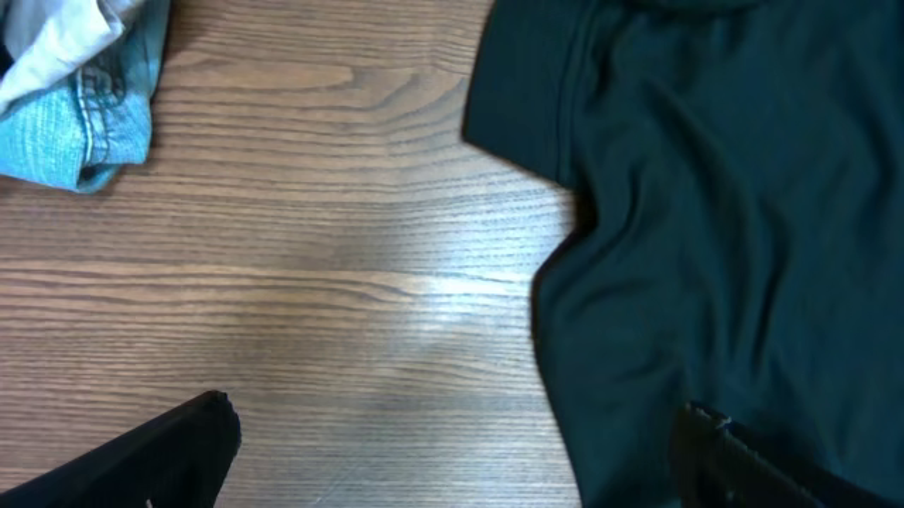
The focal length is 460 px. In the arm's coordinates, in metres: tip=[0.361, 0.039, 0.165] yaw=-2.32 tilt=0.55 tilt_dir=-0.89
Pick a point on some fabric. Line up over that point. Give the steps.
Fabric: at (708, 112)
Spot straight below the gripper: (424, 338)
Offset right in the picture ≈ 0.179 m
Offset up in the picture ≈ 0.145 m
Picture right, in the arm's axes = (cos(yaw), sin(yaw)) = (cos(-2.32), sin(-2.32)) = (-0.681, -0.732)
Picture up, in the arm's axes = (-sin(yaw), cos(yaw)) = (0.732, -0.681)
Move = offset right * picture right + offset up * picture up = 0.179 * (-0.681, -0.732) + 0.145 * (0.732, -0.681) = (-0.016, -0.230) m
New position = tip + move = (0.361, 0.039) + (-0.016, -0.230) = (0.345, -0.191) m
Length of the move = sqrt((-0.016)^2 + (-0.230)^2) = 0.231 m
Lined up before moving (within 0.02 m)? 0.231 >= 0.02, so no
